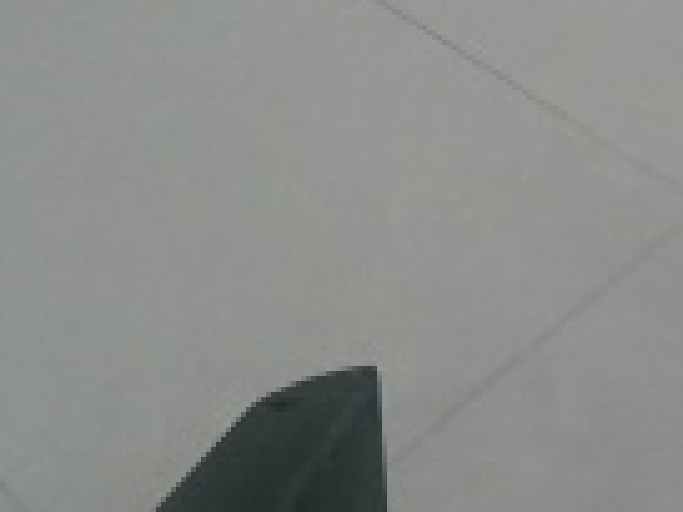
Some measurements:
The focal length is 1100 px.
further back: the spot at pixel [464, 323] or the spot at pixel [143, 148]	spot at pixel [143, 148]
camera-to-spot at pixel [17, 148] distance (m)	0.184
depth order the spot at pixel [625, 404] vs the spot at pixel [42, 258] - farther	spot at pixel [42, 258]
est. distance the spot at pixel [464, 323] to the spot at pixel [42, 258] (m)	0.060
